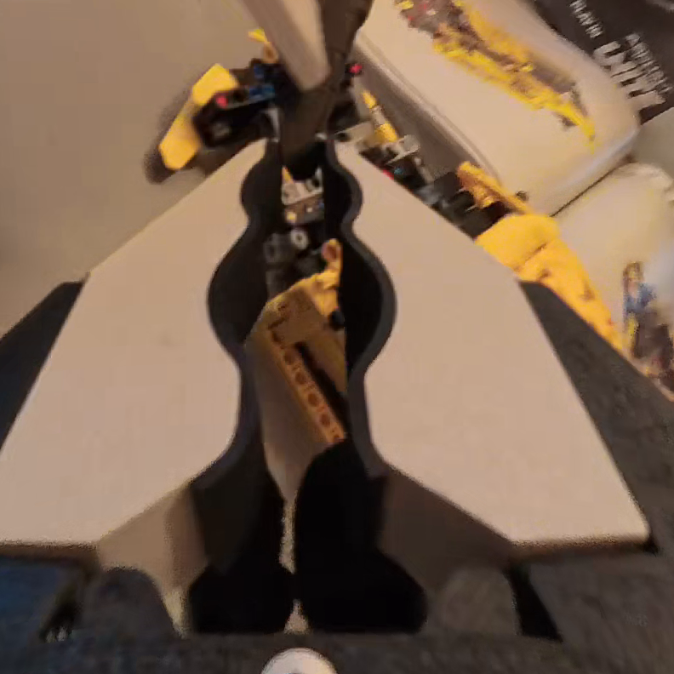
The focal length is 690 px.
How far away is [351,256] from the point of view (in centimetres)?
10.2

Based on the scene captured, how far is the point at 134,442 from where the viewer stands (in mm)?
75

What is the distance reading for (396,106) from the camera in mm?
319

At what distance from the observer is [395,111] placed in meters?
0.32
